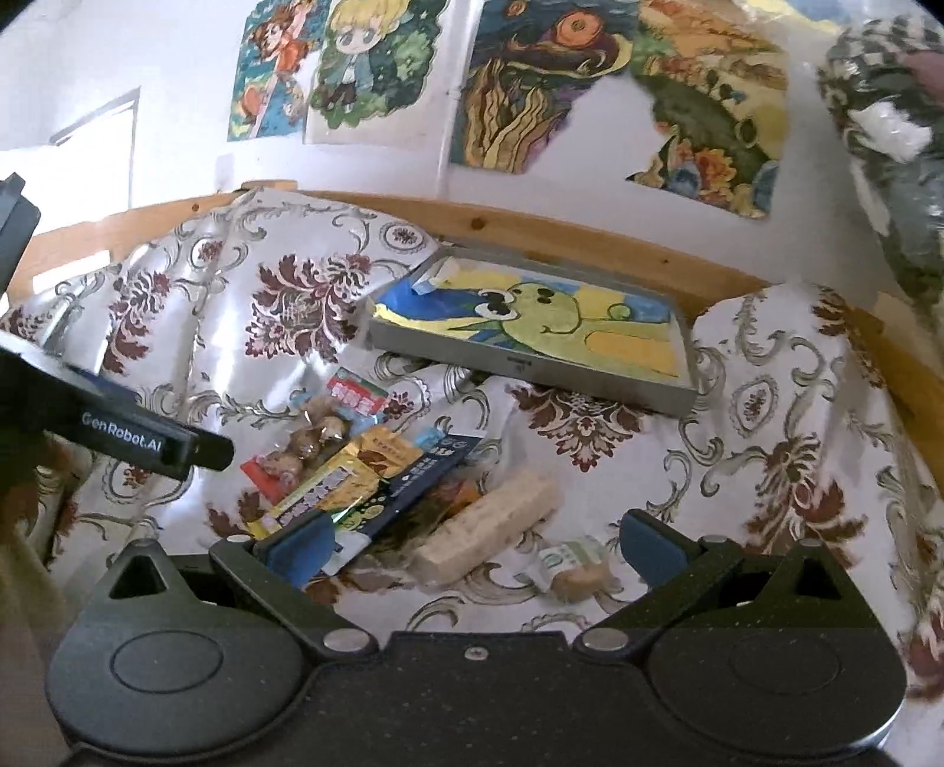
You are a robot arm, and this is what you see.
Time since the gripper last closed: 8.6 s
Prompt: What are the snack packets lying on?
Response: The snack packets are lying on a patterned cloth.

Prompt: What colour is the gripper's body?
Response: Black

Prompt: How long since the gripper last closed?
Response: The gripper last closed 8.6 s ago.

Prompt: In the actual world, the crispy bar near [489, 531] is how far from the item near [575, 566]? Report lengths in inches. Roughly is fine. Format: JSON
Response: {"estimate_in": 3}

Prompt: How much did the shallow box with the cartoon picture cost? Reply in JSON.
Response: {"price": null, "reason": "The photo can't show what the box cost."}

